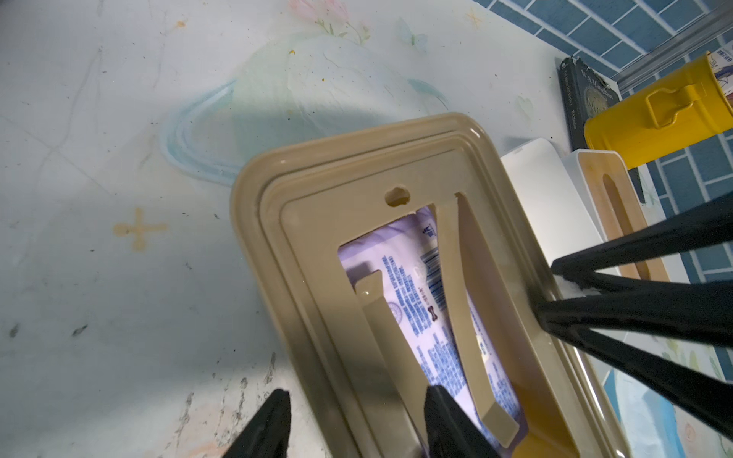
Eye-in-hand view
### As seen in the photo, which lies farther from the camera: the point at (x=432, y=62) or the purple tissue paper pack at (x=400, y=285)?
The point at (x=432, y=62) is the farther one.

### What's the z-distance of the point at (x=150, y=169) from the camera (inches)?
It's 6.1 inches away.

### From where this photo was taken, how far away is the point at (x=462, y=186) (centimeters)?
The depth is 13.7 centimeters.

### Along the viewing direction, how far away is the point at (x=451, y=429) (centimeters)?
7.0 centimeters, roughly.

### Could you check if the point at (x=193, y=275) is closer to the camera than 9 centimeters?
No.

